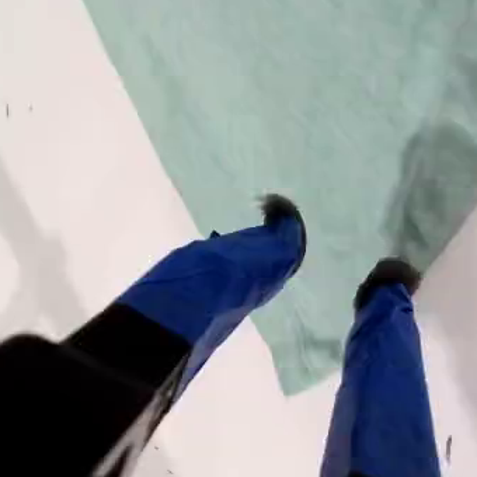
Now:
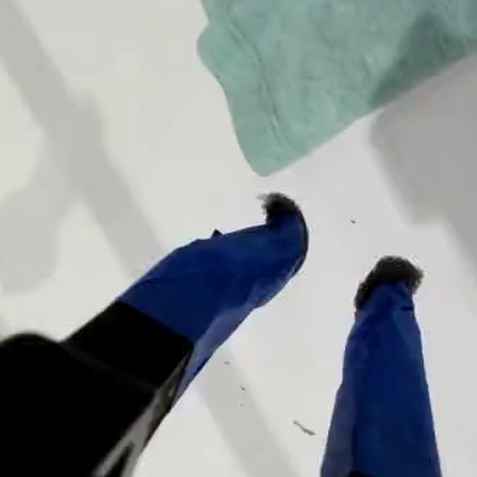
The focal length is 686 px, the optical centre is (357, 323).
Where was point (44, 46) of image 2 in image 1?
[30, 201]
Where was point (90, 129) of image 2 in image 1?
[60, 261]
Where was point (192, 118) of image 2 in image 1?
[136, 246]
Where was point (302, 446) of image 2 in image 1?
out of view
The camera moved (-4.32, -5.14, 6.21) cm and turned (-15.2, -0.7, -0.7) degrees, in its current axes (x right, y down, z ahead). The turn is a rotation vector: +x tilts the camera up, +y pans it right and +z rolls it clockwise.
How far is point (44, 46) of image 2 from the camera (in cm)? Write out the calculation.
In image 1: (30, 201)
Lens distortion: small
Corrected for the turn = (30, 201) rotated by (15.2, 0.7, 0.7) degrees = (14, -4)
Parallax in y = -4 - 46 = -50 px
Pixels from centre = -4 - 323 = -327 px
Depth = (focal length · move down - pixels from centre · move ahead) / parallax = (686 · (-5.14) - (-327) · 6.21) / (-50) = (-3526.04 - (-2030.67)) / (-50) = -1495.37 / (-50) = 29.9 cm
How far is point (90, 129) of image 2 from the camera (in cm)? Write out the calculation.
In image 1: (60, 261)
Lens distortion: small
Corrected for the turn = (60, 261) rotated by (15.2, 0.7, 0.7) degrees = (54, 65)
Parallax in y = 65 - 129 = -64 px
Pixels from centre = 65 - 323 = -258 px
Depth = (focal length · move down - pixels from centre · move ahead) / parallax = (686 · (-5.14) - (-258) · 6.21) / (-64) = (-3526.04 - (-1602.18)) / (-64) = -1923.86 / (-64) = 30.1 cm
